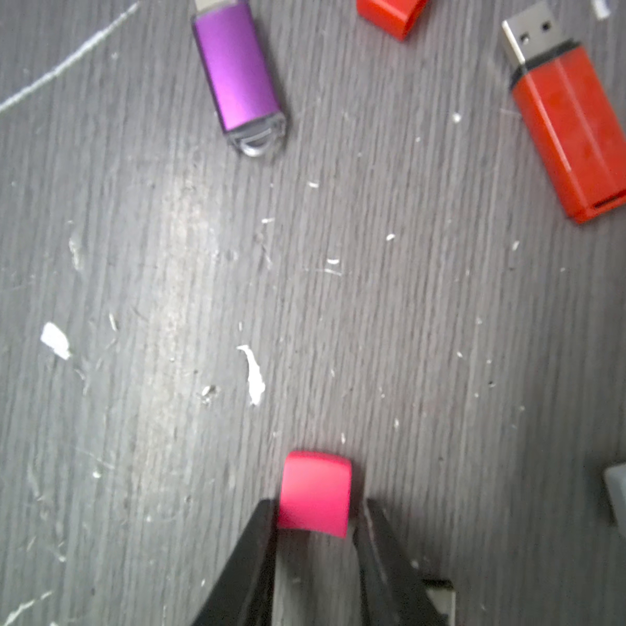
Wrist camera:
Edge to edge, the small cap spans 1.8 cm.
